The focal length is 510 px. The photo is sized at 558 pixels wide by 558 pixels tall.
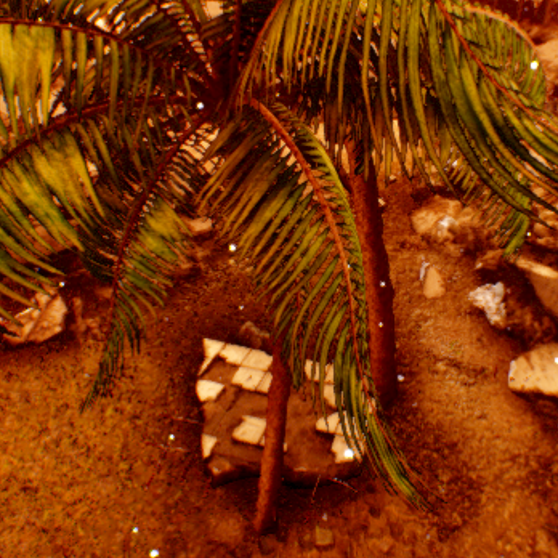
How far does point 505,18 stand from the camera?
3113mm

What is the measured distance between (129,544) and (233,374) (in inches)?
120

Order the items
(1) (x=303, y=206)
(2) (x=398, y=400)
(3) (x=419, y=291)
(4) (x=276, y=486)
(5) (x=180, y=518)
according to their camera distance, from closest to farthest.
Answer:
(1) (x=303, y=206) → (4) (x=276, y=486) → (5) (x=180, y=518) → (2) (x=398, y=400) → (3) (x=419, y=291)

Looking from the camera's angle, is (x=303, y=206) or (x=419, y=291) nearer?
(x=303, y=206)

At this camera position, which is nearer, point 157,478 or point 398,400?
point 157,478

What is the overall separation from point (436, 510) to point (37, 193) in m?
7.87

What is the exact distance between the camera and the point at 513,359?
1005 centimetres

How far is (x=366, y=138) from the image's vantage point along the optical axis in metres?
3.09

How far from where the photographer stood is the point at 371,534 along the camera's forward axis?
27.1 ft

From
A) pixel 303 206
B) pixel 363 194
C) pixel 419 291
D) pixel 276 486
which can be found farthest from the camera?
pixel 419 291

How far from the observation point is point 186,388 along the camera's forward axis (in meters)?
10.5

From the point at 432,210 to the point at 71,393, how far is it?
368 inches

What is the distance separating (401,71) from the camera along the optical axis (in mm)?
1585

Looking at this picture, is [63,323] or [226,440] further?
[63,323]

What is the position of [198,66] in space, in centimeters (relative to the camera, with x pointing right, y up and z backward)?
(-51, 140, -330)

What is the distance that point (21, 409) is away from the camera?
33.0ft

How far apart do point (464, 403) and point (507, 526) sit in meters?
2.11

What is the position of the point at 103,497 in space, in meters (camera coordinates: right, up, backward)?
(-2.54, -3.21, -8.90)

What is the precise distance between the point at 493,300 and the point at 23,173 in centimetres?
1044

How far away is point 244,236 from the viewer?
2.65 metres

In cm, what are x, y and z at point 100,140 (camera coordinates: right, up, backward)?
(-90, 73, -274)

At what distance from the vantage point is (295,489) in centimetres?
891

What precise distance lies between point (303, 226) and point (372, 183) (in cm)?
390
